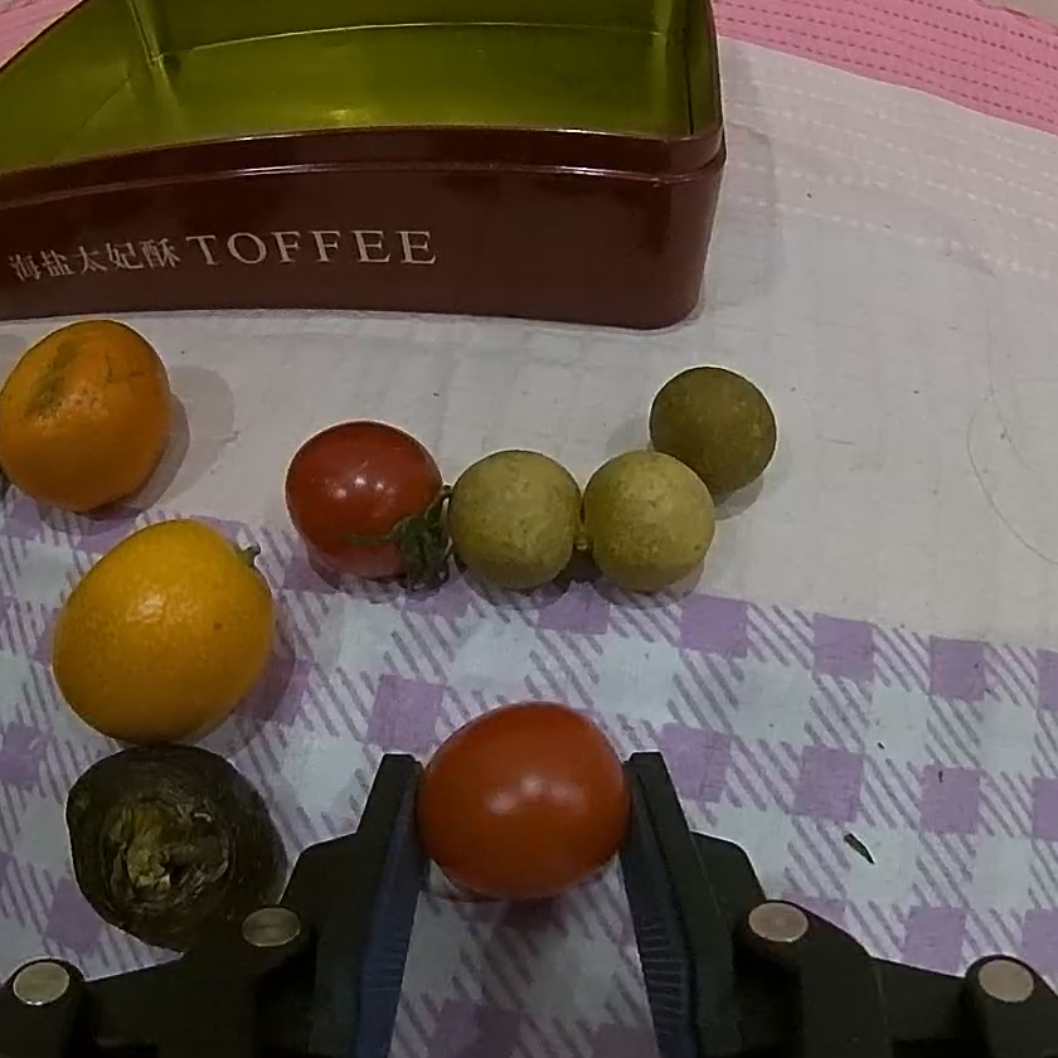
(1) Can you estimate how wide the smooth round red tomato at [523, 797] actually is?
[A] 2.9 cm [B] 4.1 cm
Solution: A
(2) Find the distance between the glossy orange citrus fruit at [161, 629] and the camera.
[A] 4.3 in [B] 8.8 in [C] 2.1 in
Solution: A
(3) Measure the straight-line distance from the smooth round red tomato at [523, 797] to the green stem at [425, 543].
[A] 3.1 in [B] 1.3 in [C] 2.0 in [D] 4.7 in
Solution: C
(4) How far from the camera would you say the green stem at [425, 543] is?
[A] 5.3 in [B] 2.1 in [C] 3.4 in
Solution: A
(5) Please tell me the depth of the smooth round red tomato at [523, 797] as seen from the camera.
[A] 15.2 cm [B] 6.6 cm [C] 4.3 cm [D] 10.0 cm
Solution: D
